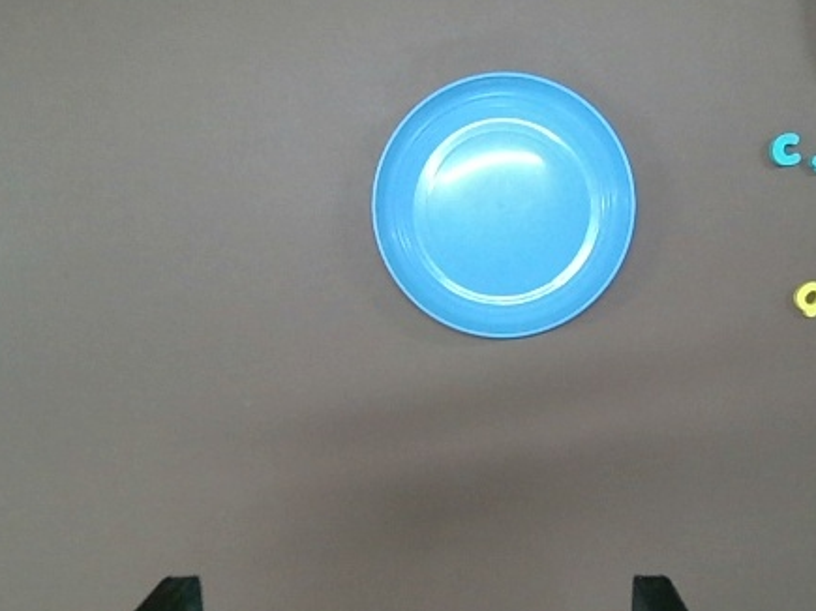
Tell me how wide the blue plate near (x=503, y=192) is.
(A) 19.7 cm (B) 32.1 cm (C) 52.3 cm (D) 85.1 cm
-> (A) 19.7 cm
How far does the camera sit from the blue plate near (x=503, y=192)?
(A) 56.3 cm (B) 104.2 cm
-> (A) 56.3 cm
